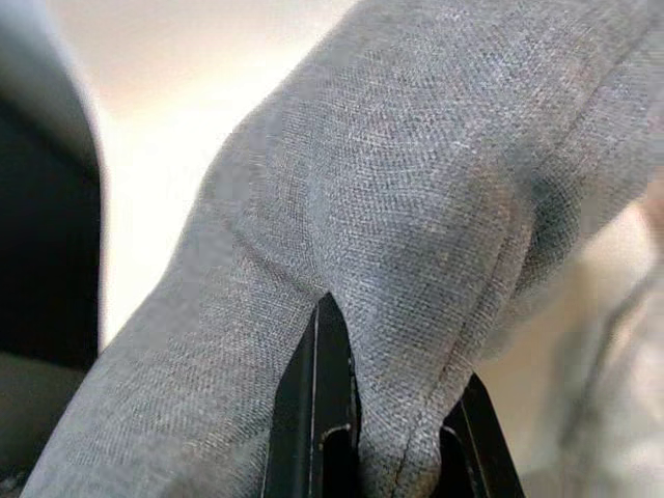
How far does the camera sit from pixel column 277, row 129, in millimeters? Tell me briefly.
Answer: Pixel column 277, row 129 has a depth from the camera of 137 mm.
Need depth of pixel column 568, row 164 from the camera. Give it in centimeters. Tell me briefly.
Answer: The distance from the camera to pixel column 568, row 164 is 7.7 cm.
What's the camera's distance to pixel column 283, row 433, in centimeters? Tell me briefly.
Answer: The camera is separated from pixel column 283, row 433 by 6.6 cm.
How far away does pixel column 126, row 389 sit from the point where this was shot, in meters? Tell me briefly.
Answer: The distance between the lens and pixel column 126, row 389 is 0.111 m.
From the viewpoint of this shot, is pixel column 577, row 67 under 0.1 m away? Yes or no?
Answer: yes
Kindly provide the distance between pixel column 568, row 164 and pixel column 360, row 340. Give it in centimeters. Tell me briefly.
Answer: Straight-line distance, pixel column 568, row 164 to pixel column 360, row 340: 5.0 cm.
